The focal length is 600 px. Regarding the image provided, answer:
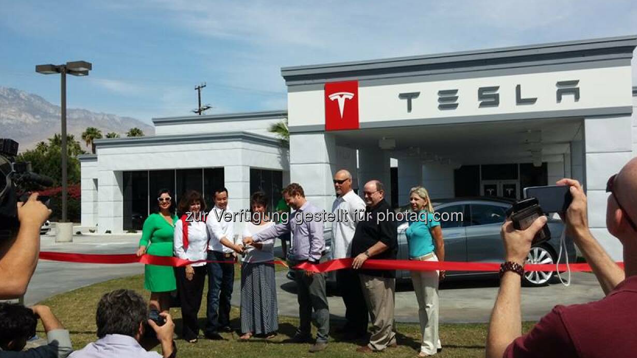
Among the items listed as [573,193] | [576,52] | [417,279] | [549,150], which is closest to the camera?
[573,193]

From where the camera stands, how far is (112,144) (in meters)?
26.7

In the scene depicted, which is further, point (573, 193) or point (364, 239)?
point (364, 239)

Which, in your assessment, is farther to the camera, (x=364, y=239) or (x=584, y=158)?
(x=584, y=158)

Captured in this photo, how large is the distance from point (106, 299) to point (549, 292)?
810 cm

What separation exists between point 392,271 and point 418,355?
936 mm

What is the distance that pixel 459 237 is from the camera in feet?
33.2

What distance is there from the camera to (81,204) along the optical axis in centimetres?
3121

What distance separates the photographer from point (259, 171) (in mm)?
26266

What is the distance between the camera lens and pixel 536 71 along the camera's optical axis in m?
12.1

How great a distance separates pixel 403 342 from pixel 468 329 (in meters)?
0.95

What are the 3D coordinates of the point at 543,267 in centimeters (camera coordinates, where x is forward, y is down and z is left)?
(681, 102, -259)

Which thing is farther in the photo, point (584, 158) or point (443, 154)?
point (443, 154)

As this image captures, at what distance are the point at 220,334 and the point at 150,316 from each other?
448cm

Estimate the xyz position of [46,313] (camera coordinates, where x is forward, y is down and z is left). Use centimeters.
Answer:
(330, 73, 148)

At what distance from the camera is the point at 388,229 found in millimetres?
6718

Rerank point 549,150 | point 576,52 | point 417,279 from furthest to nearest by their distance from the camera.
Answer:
point 549,150 → point 576,52 → point 417,279

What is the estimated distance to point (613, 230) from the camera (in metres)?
1.63

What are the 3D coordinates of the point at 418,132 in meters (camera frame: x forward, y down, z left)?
(14.39, -1.14, -2.43)

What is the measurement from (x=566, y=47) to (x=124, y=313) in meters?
11.0

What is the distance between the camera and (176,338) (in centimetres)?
756

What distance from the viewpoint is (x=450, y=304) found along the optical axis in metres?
8.87

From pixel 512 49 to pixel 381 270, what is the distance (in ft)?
24.3
